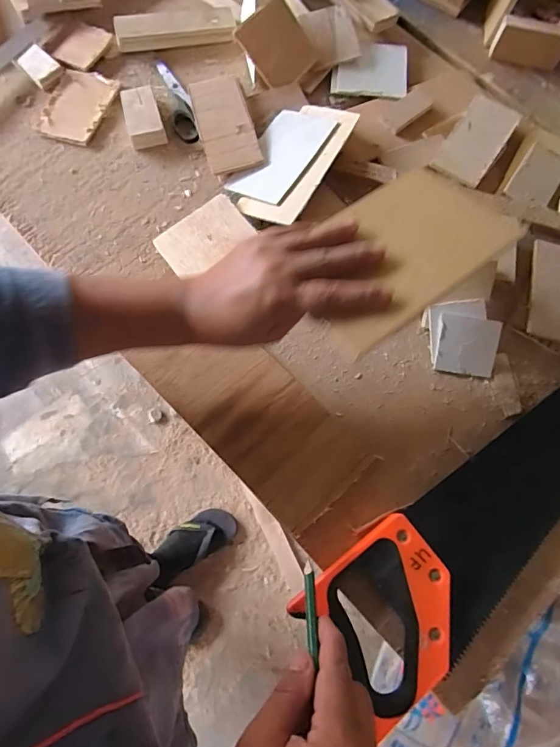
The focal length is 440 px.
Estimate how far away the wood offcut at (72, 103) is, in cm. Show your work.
Edge pixels: (96, 72), (56, 140)
Physical size: about 8.9 cm
Apparent size = sqrt((96 - 56)^2 + (140 - 72)^2) = 79 px
Depth = focal length * physical size / apparent size = 440 * 8.9 / 79 = 49.6 cm
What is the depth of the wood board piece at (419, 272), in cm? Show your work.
Edge pixels: (342, 346), (516, 217)
Physical size: about 16.9 cm
Apparent size = sqrt((516 - 342)^2 + (346 - 217)^2) = 217 px
Depth = focal length * physical size / apparent size = 440 * 16.9 / 217 = 34.3 cm
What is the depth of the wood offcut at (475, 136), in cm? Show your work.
Edge pixels: (501, 103), (451, 178)
Physical size: about 10.0 cm
Apparent size = sqrt((501 - 451)^2 + (178 - 103)^2) = 90 px
Depth = focal length * physical size / apparent size = 440 * 10.0 / 90 = 48.9 cm
